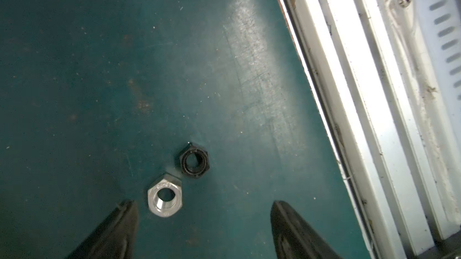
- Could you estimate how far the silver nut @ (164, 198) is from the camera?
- about 14.1 cm
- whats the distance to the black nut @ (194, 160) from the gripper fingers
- about 4.9 cm
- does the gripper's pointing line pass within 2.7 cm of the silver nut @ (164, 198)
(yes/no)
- no
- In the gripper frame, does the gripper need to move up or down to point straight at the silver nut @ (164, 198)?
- down
